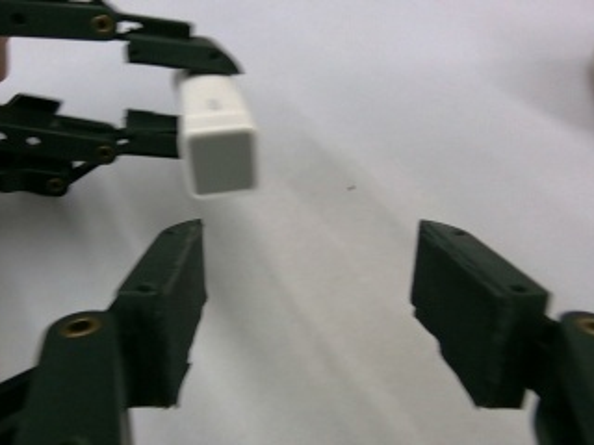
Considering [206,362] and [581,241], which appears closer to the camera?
[206,362]

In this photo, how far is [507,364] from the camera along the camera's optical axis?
0.073m

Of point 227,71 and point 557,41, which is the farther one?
point 557,41

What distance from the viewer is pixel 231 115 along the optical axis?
4.75 inches

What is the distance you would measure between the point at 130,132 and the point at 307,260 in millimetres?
98

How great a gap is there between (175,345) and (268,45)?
26.9 centimetres

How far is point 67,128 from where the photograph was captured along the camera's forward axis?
0.462 feet

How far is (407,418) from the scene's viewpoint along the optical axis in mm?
158

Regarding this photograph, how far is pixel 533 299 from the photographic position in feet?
0.229

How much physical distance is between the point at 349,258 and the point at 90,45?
26.4 centimetres

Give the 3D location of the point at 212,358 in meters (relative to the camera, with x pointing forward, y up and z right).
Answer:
(0.171, -0.059, -0.036)

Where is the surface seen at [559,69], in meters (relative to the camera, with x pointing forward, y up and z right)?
(0.268, 0.099, 0.169)

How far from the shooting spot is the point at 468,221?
20.7cm

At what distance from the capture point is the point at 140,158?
0.236 meters

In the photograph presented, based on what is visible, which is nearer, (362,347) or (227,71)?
(227,71)

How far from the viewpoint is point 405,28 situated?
0.298 meters

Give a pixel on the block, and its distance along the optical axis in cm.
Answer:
[218, 143], 11.4 cm

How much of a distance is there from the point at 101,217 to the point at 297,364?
0.131m
